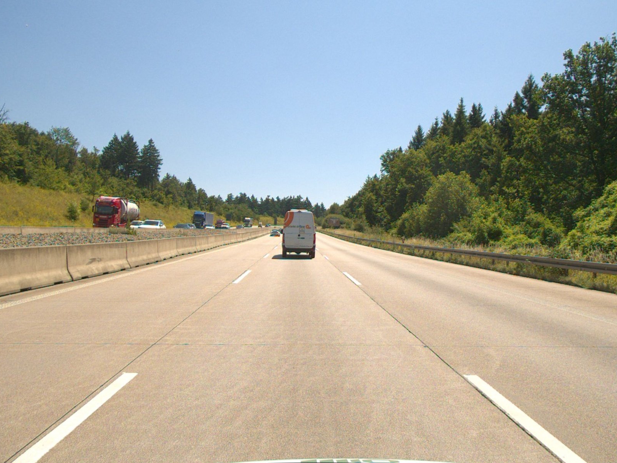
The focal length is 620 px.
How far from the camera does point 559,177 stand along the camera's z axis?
56195 millimetres

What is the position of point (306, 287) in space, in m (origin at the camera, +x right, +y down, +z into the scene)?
(-0.06, 1.48, 17.16)

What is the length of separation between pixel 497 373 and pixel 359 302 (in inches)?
270

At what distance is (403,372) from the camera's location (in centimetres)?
693

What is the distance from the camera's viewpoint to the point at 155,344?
27.9ft

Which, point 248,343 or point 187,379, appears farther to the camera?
point 248,343

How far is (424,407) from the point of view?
18.2ft

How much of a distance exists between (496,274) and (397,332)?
49.5ft

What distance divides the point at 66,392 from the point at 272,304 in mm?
7374

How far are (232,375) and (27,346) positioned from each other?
3.30m

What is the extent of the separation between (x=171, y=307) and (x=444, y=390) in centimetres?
752

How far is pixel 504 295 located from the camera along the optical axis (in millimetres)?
15526

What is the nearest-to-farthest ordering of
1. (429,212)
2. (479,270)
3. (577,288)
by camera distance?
(577,288)
(479,270)
(429,212)

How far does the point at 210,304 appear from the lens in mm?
12962

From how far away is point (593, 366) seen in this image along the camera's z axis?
7.24 metres

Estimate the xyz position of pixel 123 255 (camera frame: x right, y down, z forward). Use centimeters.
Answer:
(-707, 88, 2394)

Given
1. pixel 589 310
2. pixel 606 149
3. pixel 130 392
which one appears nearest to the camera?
pixel 130 392

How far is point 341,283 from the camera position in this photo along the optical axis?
18.6 metres

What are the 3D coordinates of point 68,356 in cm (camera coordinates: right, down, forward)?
(-292, 145, 763)

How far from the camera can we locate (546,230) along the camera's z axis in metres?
44.6

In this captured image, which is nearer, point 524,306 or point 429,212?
point 524,306

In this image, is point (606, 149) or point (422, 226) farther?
point (422, 226)

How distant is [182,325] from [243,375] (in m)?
3.67
